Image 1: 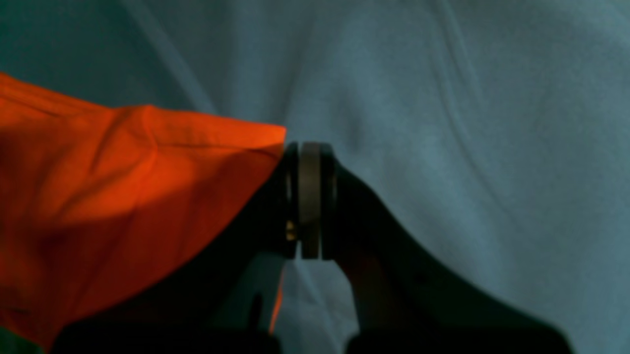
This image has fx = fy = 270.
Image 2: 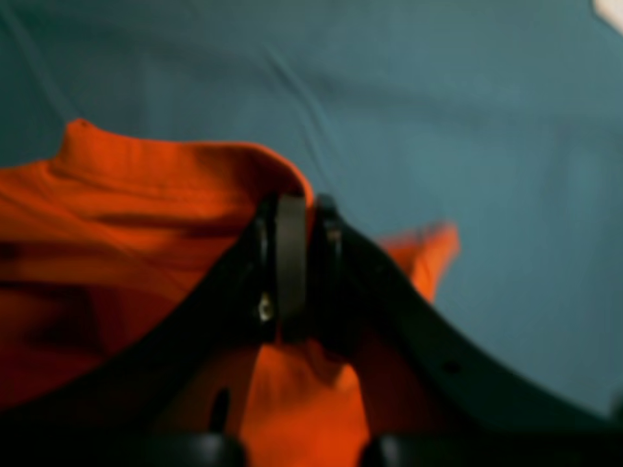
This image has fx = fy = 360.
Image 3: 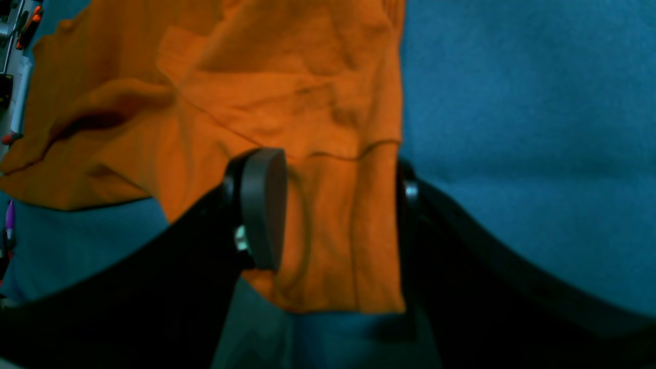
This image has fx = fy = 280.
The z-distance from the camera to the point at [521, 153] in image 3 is 9 centimeters.
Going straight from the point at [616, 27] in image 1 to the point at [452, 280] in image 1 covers 21 centimeters.
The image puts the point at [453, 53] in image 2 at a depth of 27 centimeters.
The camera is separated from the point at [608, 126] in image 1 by 16 centimeters.
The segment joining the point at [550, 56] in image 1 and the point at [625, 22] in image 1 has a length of 5 centimeters.
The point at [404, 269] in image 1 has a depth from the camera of 6 centimeters.
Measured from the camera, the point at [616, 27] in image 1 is 16 centimeters away.
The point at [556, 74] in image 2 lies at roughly 26 centimeters from the camera.
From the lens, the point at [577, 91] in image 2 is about 26 centimeters away.
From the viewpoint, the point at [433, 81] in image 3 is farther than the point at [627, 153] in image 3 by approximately 3 centimeters.
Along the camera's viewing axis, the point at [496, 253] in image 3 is 6 centimeters out.
